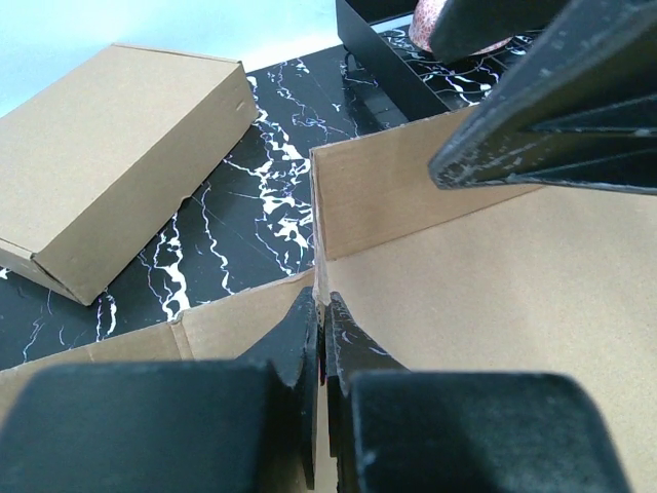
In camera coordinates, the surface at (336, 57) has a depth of 50.1 centimeters.
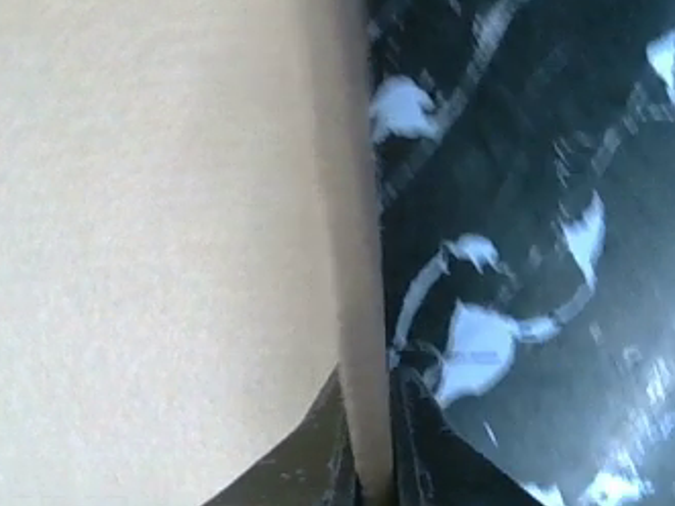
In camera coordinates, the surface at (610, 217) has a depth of 14.3 centimeters.
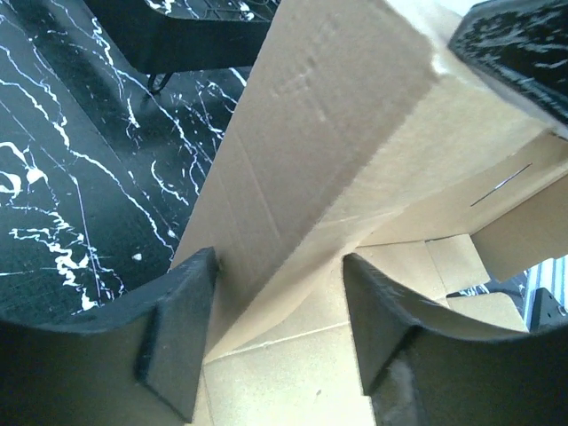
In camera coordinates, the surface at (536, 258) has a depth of 31.3 centimeters.
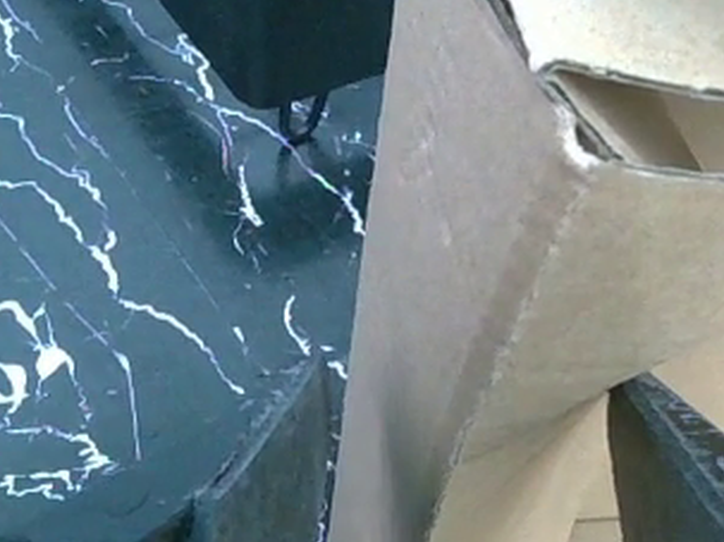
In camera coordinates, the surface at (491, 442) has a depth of 12.6 centimeters.
